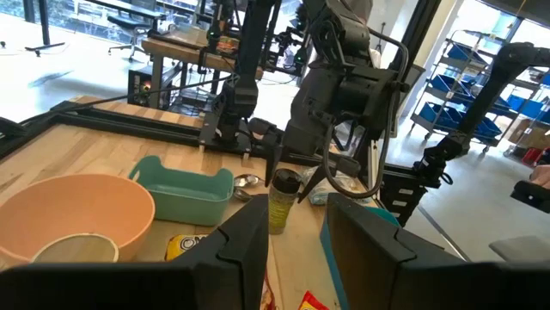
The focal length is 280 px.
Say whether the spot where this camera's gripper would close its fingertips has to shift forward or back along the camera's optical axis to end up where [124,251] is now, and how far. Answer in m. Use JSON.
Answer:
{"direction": "forward", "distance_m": 0.180}

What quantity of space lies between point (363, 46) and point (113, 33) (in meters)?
4.359

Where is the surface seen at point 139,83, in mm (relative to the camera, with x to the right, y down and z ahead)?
(-1147, -617, 2316)

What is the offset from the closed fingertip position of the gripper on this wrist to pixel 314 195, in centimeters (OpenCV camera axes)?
(6.6, 5.7, 46.1)

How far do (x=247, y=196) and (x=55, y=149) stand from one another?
14.57 inches

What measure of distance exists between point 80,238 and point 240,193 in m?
0.321

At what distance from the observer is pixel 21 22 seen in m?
3.654

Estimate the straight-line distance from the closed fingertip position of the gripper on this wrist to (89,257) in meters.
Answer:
0.219

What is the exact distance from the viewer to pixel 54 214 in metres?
0.340

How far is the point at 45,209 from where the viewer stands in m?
0.331

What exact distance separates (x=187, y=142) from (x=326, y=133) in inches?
16.01

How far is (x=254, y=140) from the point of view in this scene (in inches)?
28.43

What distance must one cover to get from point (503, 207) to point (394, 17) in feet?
8.845

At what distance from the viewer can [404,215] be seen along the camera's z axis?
84.4cm

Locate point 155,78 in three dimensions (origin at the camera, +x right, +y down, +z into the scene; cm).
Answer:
(-79.6, -51.7, 181.4)

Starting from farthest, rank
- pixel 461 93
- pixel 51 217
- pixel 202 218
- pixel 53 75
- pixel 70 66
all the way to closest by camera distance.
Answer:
pixel 461 93, pixel 70 66, pixel 53 75, pixel 202 218, pixel 51 217

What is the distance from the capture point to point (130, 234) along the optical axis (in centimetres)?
35.7

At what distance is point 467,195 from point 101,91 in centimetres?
403.7

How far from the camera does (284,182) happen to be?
0.433 metres

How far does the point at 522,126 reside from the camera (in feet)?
15.199

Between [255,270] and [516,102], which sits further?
[516,102]

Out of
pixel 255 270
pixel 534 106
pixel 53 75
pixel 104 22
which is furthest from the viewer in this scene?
pixel 534 106

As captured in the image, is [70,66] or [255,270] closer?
[255,270]

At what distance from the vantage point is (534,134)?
4540mm

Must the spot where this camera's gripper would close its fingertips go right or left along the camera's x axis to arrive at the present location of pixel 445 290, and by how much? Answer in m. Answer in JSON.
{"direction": "right", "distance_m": 0.017}

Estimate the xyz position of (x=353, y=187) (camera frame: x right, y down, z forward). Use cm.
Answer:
(16.7, 6.4, 60.7)
